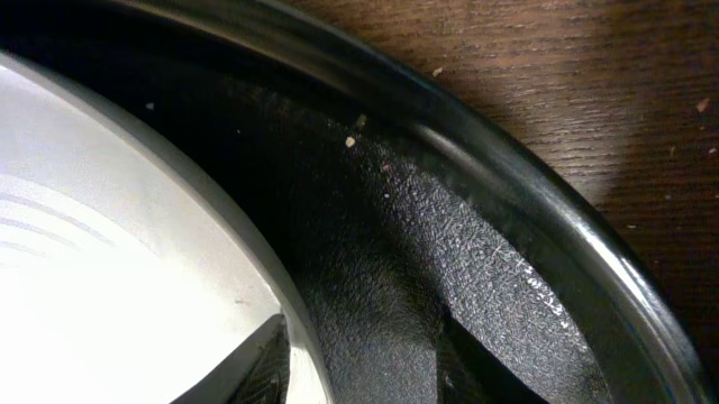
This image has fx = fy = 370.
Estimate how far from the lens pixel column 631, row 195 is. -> Pixel column 631, row 195 lies at roughly 8.0 centimetres from the camera.
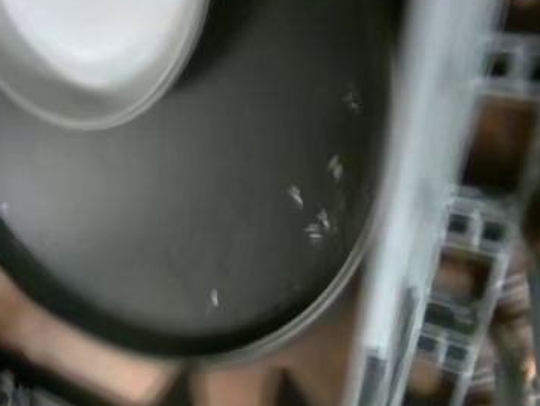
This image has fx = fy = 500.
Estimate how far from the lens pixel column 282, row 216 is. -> Pixel column 282, row 216 lies at roughly 27.1 centimetres from the camera.
